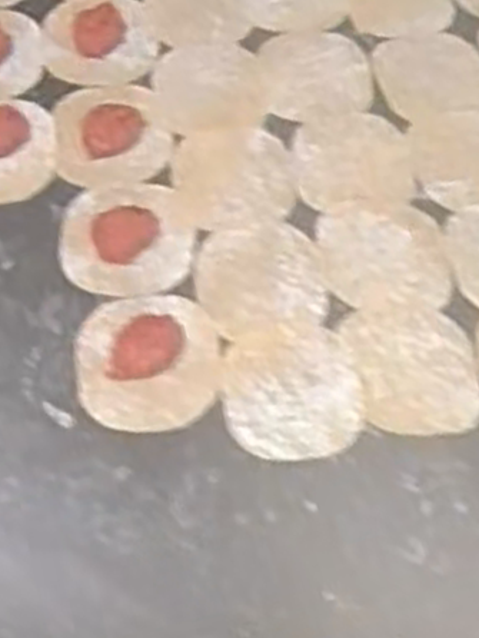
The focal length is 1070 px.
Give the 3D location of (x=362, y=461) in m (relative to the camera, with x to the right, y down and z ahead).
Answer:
(0.066, 0.075, 0.602)

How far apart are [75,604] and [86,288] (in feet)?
0.58

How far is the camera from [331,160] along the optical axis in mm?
692

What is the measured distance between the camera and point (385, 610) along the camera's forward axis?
571 mm

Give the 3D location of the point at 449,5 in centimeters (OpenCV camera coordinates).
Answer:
(15.2, -22.7, 76.1)

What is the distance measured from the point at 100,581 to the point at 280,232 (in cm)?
23.2

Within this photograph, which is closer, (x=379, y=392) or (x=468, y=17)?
(x=379, y=392)

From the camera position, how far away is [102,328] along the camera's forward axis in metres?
0.61

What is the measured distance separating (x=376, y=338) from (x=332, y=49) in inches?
8.74

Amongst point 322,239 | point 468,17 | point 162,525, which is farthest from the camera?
point 468,17

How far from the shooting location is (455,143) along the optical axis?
70.7 centimetres

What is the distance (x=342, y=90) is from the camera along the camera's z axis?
0.72 meters

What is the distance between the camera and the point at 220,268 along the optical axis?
642 mm

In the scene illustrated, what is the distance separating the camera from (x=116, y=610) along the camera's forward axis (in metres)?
0.55

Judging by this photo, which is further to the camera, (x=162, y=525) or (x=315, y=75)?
(x=315, y=75)

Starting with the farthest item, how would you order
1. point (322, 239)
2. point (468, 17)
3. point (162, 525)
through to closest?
point (468, 17)
point (322, 239)
point (162, 525)

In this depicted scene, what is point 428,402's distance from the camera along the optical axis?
621 millimetres

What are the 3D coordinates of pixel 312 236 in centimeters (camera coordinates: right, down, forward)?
(4.5, -5.1, 66.2)

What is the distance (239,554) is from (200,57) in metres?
0.33

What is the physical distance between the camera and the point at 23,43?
694mm

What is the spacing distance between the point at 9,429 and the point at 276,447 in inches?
5.73
